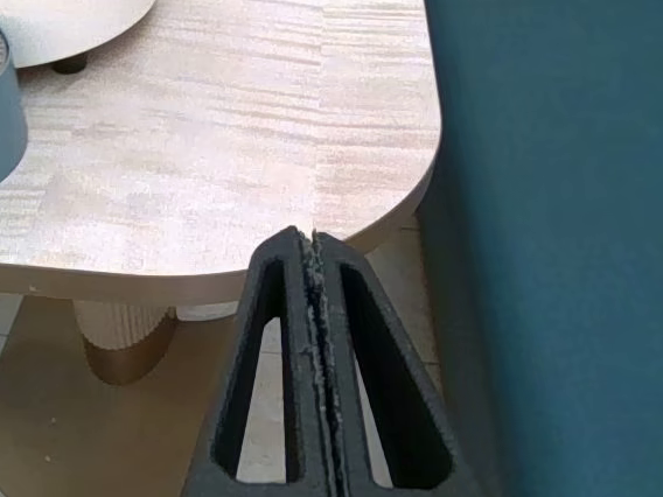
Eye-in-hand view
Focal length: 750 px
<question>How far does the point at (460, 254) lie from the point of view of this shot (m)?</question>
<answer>0.832 m</answer>
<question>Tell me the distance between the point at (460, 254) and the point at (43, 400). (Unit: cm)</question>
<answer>60.7 cm</answer>
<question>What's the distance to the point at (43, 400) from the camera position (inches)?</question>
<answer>39.6 in</answer>
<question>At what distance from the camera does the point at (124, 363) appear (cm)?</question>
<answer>101.3 cm</answer>
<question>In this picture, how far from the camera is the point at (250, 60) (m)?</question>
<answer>0.432 m</answer>
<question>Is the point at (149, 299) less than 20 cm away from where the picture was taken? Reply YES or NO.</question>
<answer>NO</answer>
